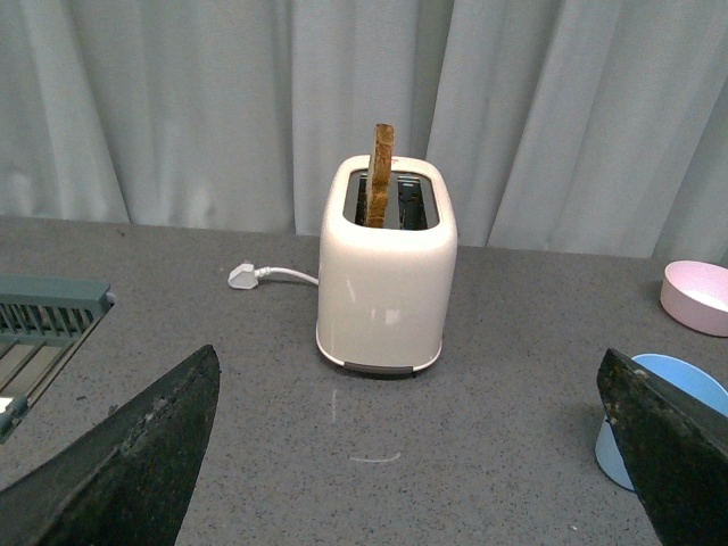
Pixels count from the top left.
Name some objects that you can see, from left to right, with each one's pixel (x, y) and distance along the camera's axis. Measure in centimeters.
1. gray green dish rack: [43, 321]; 59.0 cm
2. bread slice: [380, 159]; 39.6 cm
3. white toaster: [383, 294]; 41.8 cm
4. light blue cup: [691, 379]; 38.8 cm
5. pink bowl: [695, 294]; 63.8 cm

